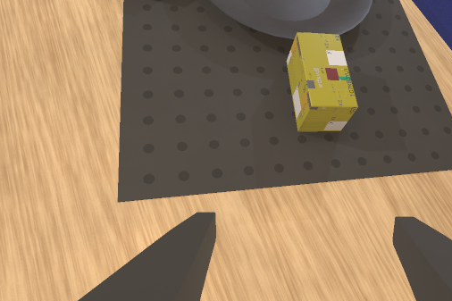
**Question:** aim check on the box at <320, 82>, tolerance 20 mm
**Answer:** No

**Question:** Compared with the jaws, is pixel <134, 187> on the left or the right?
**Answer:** Left

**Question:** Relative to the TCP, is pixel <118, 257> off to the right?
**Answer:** No

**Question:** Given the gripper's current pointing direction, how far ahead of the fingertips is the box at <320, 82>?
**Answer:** Roughly 210 mm

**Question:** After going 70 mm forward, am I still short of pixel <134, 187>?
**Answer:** Yes

